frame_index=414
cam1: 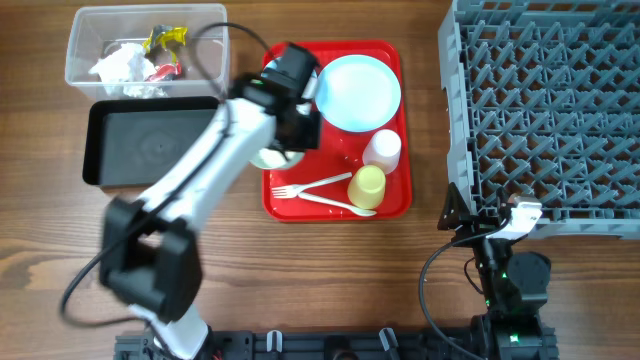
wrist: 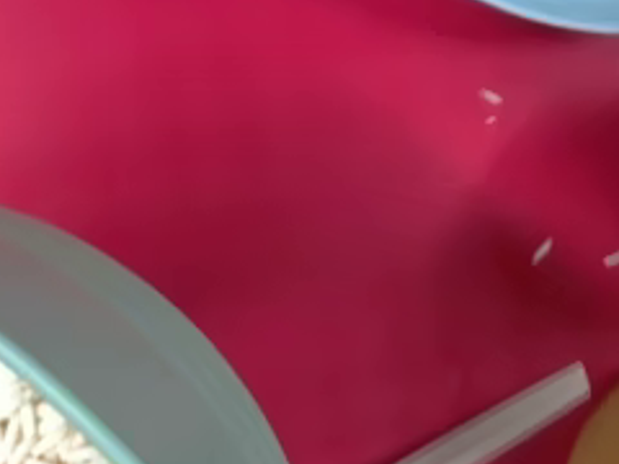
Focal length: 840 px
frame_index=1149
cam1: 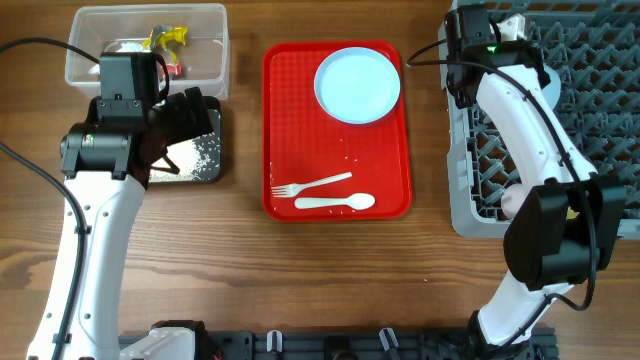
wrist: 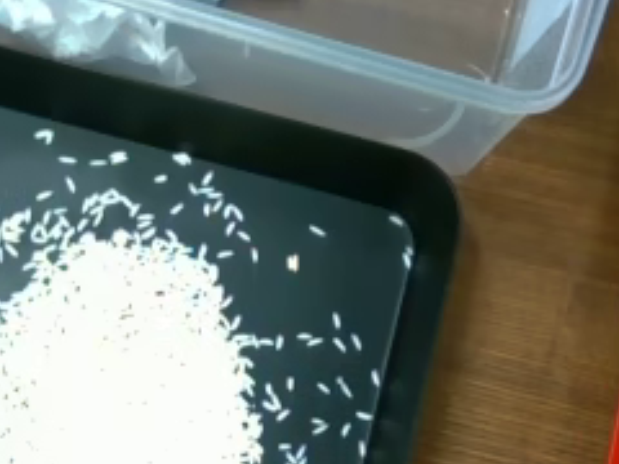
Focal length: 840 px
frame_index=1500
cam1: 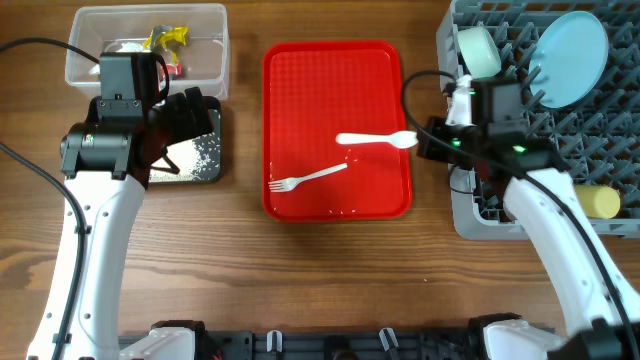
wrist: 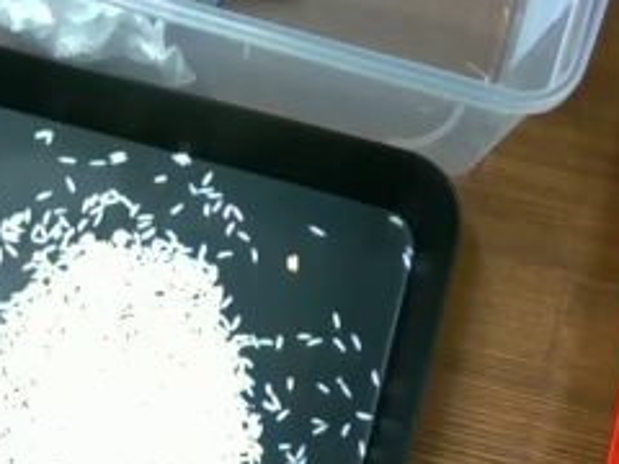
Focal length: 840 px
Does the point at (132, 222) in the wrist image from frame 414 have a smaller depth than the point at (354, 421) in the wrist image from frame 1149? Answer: yes
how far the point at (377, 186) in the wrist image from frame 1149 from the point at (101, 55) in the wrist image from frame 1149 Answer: 12.0 centimeters
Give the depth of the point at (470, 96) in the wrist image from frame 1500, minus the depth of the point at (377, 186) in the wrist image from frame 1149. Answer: -7.8 centimeters
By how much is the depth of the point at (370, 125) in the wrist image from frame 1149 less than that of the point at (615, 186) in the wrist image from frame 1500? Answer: 5.1 centimeters
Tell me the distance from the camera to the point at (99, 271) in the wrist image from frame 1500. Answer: 33.6 centimeters
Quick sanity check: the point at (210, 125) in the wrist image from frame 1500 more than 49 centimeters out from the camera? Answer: no
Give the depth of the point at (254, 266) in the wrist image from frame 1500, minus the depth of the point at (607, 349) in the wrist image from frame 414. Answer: 11.8 centimeters
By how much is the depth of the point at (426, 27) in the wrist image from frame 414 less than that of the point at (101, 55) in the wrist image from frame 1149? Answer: 13.4 centimeters
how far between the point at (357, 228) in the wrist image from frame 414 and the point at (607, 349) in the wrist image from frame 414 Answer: 7.8 centimeters
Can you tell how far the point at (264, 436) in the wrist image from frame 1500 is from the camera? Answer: 32.2 centimeters
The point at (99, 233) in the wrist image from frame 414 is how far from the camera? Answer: 19.5 centimeters
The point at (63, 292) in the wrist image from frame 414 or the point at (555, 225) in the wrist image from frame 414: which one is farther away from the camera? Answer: the point at (555, 225) in the wrist image from frame 414
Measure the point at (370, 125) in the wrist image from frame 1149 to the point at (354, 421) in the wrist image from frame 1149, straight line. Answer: 11.4 centimeters
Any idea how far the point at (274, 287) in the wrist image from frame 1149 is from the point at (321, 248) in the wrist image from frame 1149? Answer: 2.5 centimeters
